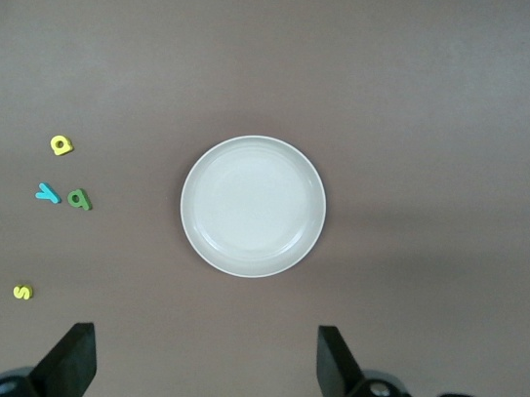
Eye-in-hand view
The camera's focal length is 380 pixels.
The empty beige plate at (254,206), left or right of the fingertips, and how much?
[a] 4.2 cm to the right
[b] 4.2 cm to the left
=> [a] 4.2 cm to the right
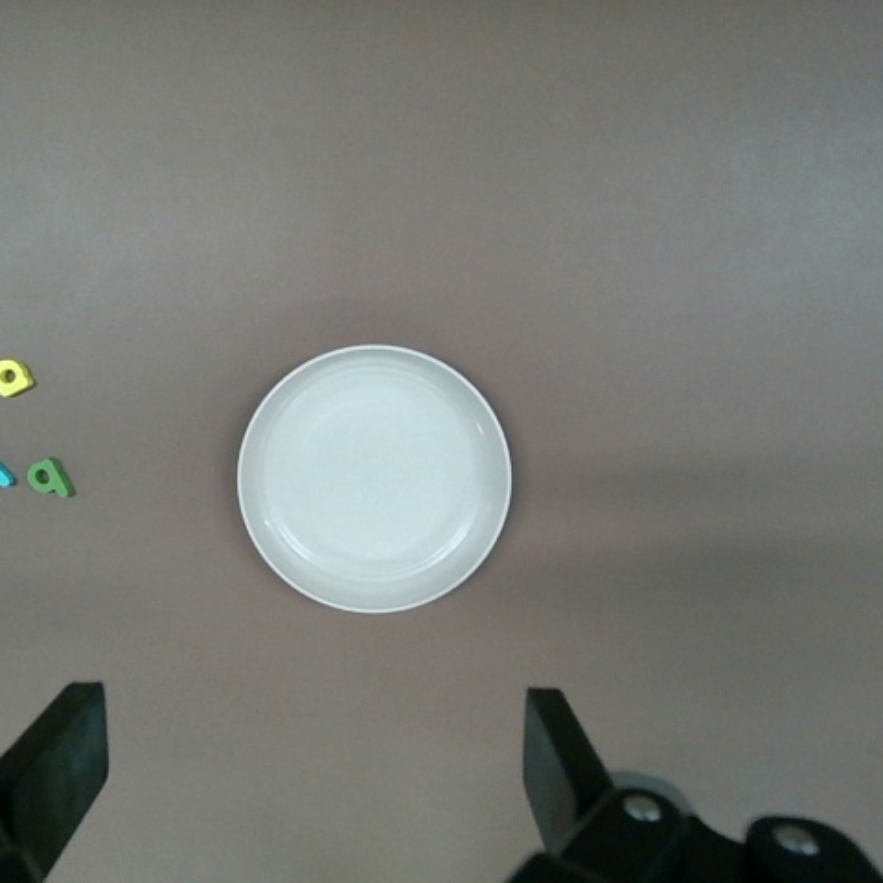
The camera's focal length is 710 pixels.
The beige plate at (376,475), left or right of the fingertips, and how much?
=> 2.0 cm to the right
